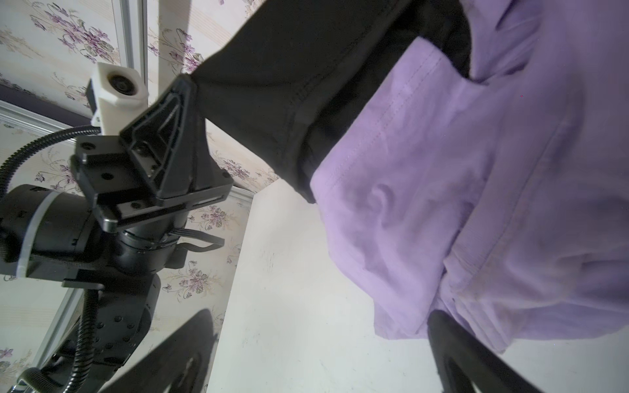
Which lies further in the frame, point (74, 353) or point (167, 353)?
point (74, 353)

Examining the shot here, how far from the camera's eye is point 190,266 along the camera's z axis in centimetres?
76.3

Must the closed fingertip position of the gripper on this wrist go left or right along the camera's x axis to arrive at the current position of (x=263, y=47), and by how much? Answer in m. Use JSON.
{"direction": "left", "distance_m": 0.037}

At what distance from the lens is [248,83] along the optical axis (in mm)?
155

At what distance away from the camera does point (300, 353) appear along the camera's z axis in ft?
1.21

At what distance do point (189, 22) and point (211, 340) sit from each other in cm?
47.3

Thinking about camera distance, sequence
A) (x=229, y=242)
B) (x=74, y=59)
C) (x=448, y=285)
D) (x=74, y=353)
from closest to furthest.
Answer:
(x=448, y=285) → (x=74, y=353) → (x=74, y=59) → (x=229, y=242)

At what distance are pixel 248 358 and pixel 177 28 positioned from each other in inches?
25.56

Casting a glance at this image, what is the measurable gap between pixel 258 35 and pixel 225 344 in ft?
2.46

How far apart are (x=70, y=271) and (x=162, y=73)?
1.465ft

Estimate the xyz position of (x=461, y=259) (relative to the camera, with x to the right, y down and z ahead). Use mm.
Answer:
(92, 39, 142)

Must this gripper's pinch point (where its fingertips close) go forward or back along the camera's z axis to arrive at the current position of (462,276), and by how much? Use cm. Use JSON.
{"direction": "forward", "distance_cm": 4.7}

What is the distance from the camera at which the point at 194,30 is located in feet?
1.28

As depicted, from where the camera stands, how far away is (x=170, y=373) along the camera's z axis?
70 millimetres

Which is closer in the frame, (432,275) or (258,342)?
(432,275)

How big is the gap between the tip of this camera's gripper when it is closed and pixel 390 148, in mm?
118

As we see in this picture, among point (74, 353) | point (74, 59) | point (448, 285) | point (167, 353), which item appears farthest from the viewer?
point (74, 59)

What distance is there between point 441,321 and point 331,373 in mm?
289

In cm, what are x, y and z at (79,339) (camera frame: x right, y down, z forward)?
(-20.8, 11.8, 19.2)

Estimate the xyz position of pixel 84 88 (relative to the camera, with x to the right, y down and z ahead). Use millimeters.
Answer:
(-607, -257, 571)

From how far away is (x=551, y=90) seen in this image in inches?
4.89

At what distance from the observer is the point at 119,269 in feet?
0.73

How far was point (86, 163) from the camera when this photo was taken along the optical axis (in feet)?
0.52

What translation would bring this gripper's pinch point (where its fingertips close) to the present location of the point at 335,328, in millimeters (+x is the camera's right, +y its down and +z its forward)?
(27, 134, 228)

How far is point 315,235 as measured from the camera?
1.437 ft

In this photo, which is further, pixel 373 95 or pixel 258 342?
pixel 258 342

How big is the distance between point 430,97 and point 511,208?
0.08 meters
